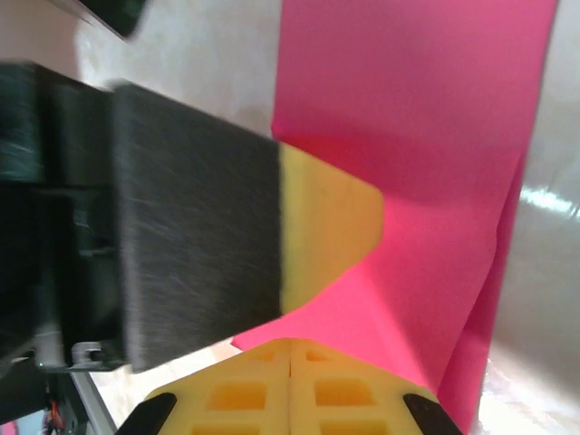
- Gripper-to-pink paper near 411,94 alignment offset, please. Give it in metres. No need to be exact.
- right: 0.04 metres, up: 0.06 metres
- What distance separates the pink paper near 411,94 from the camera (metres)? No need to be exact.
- around 0.11 metres
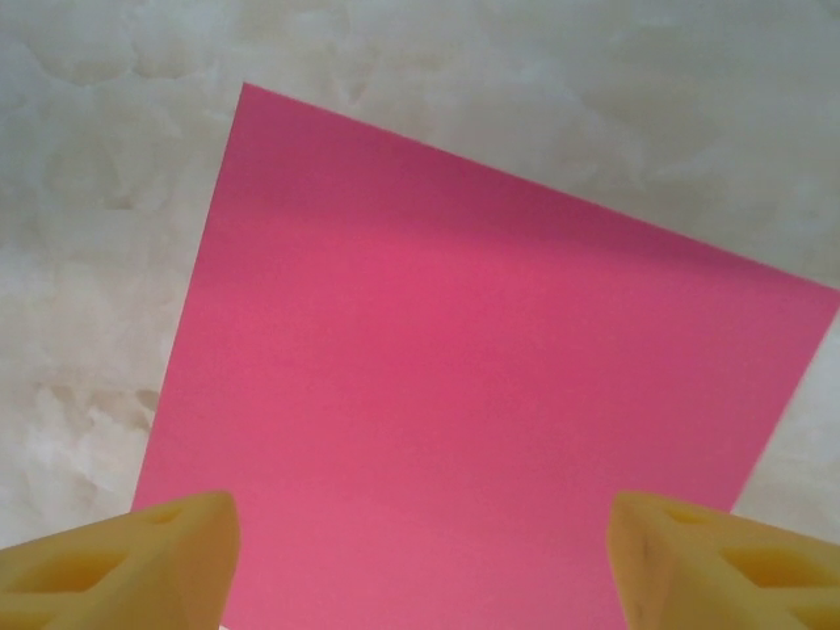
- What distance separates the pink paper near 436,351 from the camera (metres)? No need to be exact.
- around 0.17 metres
